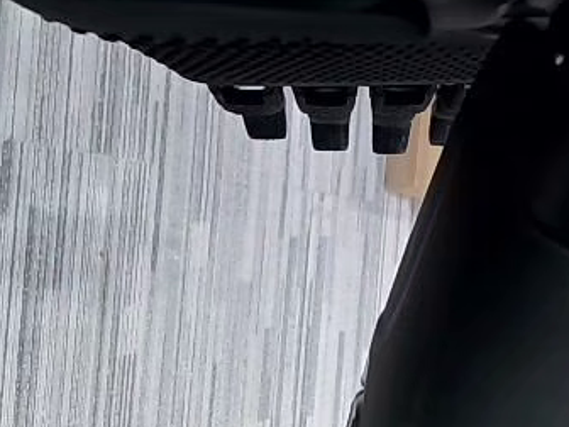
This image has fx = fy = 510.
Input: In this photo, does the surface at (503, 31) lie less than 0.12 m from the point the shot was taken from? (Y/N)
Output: Y
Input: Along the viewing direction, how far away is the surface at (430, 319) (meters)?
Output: 0.063 m
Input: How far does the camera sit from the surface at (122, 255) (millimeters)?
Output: 771 mm
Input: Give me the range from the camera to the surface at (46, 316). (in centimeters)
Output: 71.0 cm
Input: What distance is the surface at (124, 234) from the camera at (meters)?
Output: 0.769 m
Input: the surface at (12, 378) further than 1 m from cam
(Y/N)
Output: N
